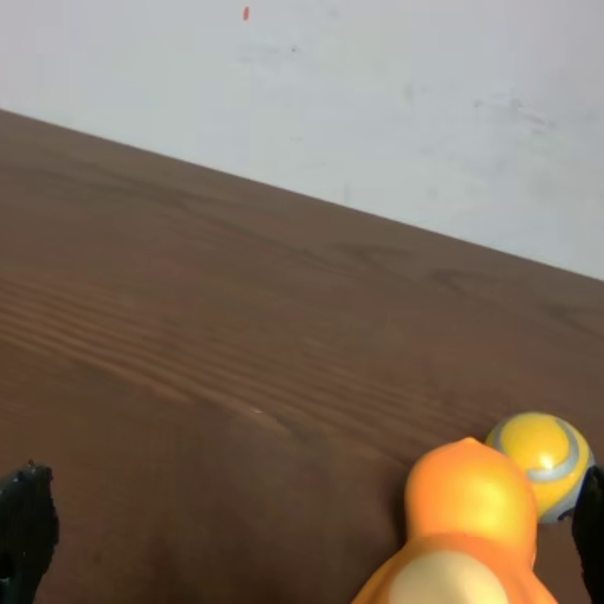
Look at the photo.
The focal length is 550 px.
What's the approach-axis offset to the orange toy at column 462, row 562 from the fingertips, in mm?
68 mm.

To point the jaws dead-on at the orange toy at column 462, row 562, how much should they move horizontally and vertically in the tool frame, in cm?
5.8 cm to the right, 10.3 cm down.

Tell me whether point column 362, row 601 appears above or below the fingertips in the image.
Below.

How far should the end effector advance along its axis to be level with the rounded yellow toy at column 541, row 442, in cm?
15.1 cm.

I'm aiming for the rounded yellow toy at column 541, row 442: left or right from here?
Right.

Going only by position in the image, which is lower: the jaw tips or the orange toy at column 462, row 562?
The orange toy at column 462, row 562.

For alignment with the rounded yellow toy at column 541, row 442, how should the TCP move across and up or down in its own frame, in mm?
121 mm to the right, 116 mm down.

